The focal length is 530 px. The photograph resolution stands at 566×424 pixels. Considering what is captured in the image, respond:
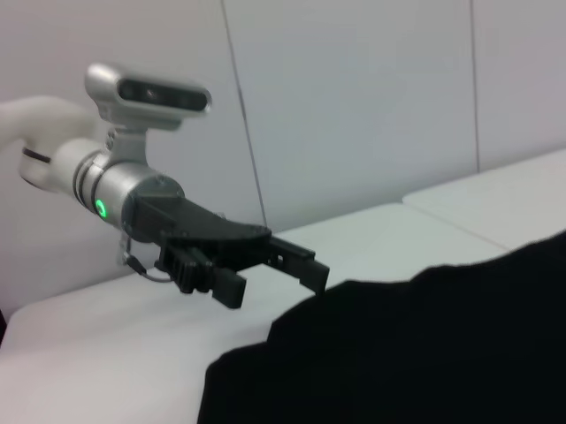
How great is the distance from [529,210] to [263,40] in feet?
1.446

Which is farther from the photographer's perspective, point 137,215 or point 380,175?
point 380,175

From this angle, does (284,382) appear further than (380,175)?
No

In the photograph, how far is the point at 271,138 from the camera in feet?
2.742

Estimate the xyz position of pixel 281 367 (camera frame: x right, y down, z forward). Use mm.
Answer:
(-6, 137, 477)

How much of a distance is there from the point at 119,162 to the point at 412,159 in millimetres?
541

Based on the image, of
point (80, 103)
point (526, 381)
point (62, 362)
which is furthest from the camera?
point (80, 103)

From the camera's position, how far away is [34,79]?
0.730 metres

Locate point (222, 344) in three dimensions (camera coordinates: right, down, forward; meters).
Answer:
(-0.068, 0.134, 0.550)

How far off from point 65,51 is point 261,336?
47.5 cm

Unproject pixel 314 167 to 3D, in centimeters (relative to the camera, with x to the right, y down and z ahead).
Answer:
(4.2, -7.5, 86.9)

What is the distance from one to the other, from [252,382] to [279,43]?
1.686 feet

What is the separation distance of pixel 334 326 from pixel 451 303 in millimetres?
117

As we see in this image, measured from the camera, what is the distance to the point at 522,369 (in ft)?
1.377

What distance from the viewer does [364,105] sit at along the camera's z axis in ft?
2.801

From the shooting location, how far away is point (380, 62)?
2.743ft

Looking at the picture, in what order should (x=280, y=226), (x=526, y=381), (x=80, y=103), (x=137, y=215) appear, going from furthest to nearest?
(x=280, y=226) > (x=80, y=103) > (x=137, y=215) > (x=526, y=381)

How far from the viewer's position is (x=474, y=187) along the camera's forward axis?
85.0 centimetres

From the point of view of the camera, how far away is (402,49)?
2.749 ft

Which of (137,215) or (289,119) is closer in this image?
(137,215)

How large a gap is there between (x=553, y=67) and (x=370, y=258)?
20.23 inches

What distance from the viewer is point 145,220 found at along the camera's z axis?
471 millimetres

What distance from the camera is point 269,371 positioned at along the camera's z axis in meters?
0.476
